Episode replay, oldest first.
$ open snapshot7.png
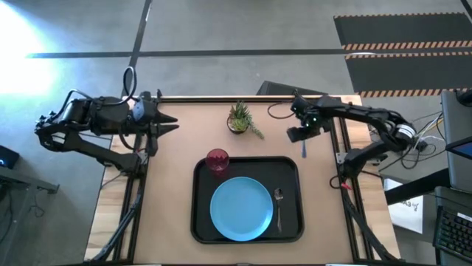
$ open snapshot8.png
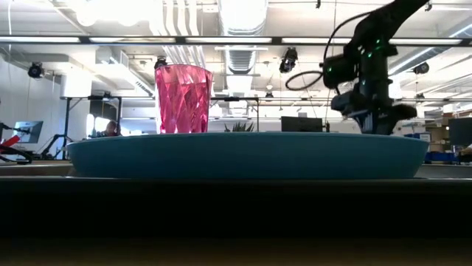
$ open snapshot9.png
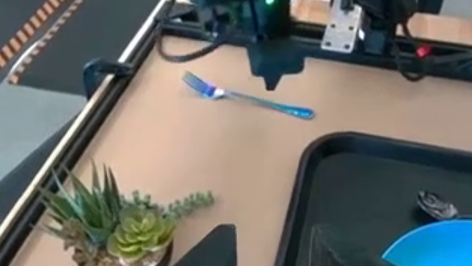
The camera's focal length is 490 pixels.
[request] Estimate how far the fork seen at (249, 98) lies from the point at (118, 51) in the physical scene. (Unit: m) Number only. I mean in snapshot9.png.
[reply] 1.908
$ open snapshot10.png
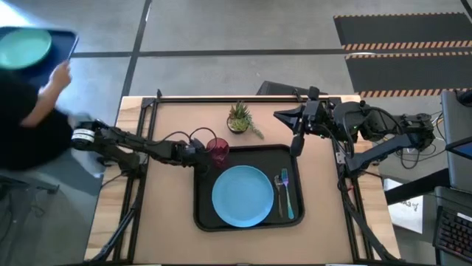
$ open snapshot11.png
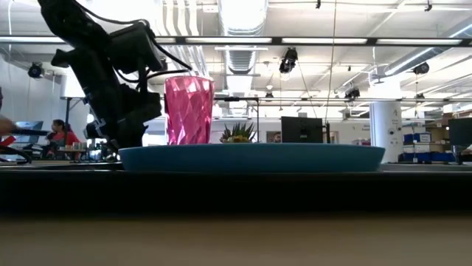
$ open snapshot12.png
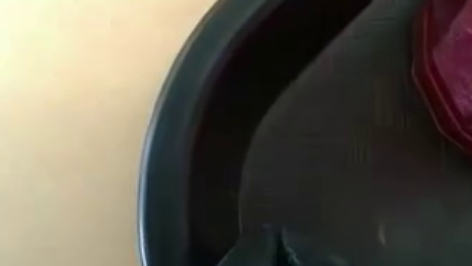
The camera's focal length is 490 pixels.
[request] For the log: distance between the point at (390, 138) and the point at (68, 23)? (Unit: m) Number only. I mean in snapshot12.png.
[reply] 0.094
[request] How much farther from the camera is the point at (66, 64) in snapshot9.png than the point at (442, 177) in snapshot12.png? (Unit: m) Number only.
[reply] 2.346
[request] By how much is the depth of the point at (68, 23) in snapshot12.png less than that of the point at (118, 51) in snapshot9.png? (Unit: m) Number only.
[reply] 2.423
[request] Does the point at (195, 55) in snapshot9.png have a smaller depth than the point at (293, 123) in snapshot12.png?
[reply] No
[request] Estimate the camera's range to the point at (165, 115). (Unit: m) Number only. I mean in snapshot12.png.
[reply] 0.101
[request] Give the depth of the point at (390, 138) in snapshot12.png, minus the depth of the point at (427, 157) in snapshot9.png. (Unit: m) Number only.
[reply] -0.563
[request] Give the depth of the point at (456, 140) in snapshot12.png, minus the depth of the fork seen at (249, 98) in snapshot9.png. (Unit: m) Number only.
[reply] -0.660
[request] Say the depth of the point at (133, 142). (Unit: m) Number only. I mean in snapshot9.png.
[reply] 0.721
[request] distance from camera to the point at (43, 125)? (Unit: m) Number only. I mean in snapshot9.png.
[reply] 2.165
